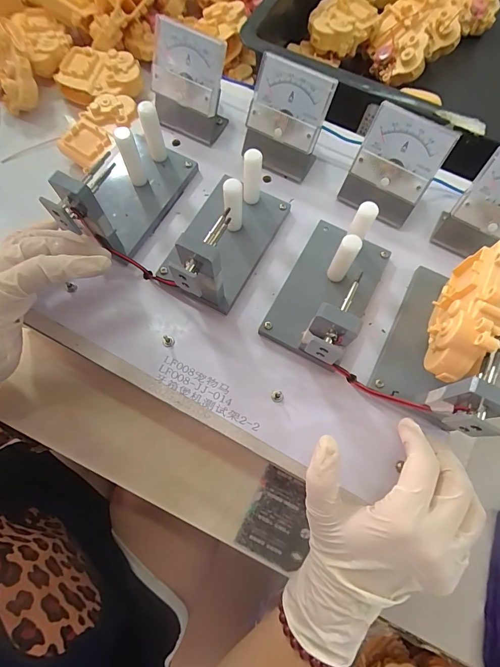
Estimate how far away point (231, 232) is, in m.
0.237
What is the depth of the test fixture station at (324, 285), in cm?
26.2
